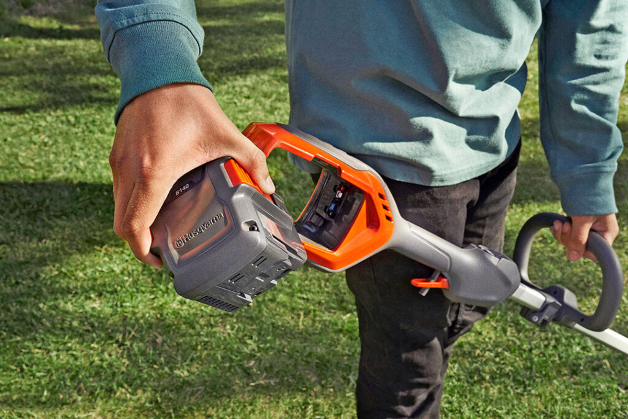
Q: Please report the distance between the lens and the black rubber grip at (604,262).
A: Approximately 41.4 inches
